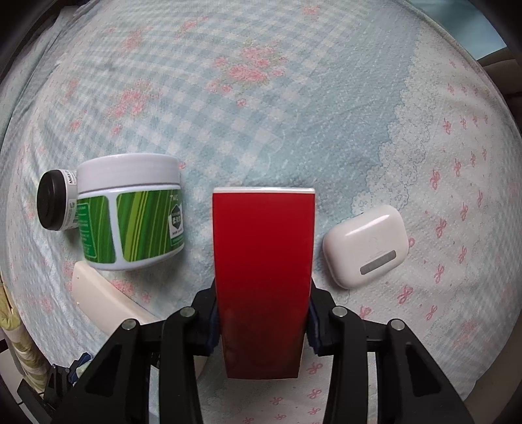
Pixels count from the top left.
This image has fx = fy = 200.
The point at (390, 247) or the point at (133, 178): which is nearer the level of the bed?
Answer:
the point at (390, 247)
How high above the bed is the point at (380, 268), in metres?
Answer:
0.015 meters
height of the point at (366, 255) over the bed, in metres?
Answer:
0.015 meters
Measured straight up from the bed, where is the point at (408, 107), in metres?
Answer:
0.000 meters
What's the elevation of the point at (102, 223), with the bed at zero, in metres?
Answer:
0.059 meters
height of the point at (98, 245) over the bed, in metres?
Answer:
0.059 meters
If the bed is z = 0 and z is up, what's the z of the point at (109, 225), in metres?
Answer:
0.057 meters
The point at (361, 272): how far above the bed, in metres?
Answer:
0.015 meters
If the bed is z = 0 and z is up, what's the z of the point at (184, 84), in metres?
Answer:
0.000 meters
